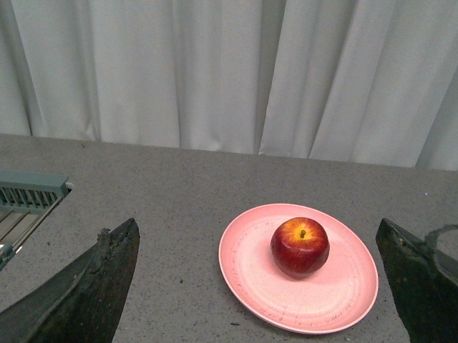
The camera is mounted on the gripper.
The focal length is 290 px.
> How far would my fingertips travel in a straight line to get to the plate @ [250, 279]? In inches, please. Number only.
13
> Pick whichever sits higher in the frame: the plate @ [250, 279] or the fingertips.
the fingertips
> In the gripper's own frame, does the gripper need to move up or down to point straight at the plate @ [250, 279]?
down
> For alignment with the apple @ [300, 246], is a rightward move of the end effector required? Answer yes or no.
yes
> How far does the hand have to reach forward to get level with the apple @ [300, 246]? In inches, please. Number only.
8
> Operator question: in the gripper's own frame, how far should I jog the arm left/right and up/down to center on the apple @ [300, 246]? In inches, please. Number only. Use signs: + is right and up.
[3, -8]
